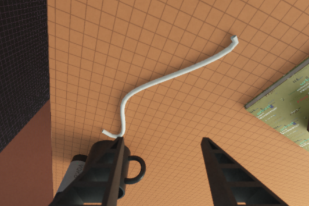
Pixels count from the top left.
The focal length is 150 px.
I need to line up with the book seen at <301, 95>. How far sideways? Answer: 20.5 centimeters right
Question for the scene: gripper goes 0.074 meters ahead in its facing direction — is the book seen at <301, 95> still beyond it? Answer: yes
